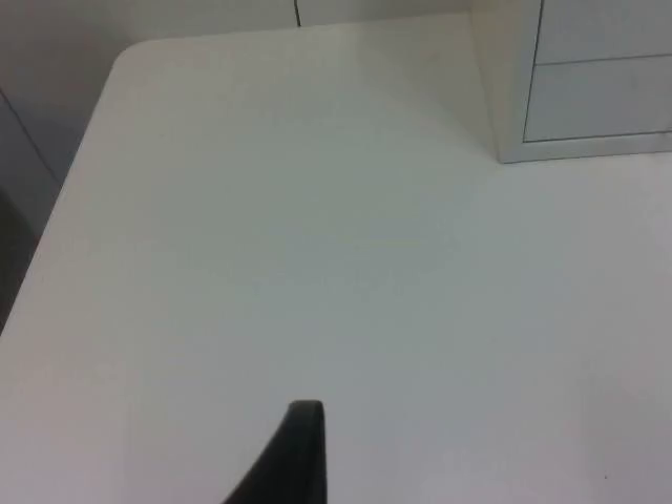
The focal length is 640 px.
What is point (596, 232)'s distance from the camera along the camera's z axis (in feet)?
1.666

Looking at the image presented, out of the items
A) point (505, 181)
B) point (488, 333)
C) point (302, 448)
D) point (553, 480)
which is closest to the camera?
point (302, 448)

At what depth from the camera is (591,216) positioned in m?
0.519

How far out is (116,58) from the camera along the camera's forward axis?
79.8cm

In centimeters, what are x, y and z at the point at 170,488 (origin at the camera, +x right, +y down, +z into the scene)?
(-10.4, 13.8, 39.7)

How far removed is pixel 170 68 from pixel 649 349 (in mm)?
570

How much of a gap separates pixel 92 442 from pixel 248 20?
0.523 metres

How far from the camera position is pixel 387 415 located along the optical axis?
0.420 m

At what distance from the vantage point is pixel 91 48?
787 millimetres

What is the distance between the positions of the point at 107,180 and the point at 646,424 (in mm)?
494

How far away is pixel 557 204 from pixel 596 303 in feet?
0.341

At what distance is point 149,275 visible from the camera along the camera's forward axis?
52.4 cm

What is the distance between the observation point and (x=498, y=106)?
1.896 feet

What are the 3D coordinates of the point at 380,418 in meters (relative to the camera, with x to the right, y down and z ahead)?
(0.026, 0.101, 0.420)

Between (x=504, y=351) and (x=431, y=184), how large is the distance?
0.590ft

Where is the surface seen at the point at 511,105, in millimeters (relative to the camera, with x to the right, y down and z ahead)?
(140, -129, 526)

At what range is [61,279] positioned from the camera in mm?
529

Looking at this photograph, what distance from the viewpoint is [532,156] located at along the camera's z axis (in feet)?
1.861

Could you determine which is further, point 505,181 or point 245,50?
point 245,50

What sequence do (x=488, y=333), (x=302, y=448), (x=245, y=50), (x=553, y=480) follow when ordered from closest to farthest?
(x=302, y=448) → (x=553, y=480) → (x=488, y=333) → (x=245, y=50)

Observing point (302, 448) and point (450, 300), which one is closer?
point (302, 448)

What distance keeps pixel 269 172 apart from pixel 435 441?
302mm
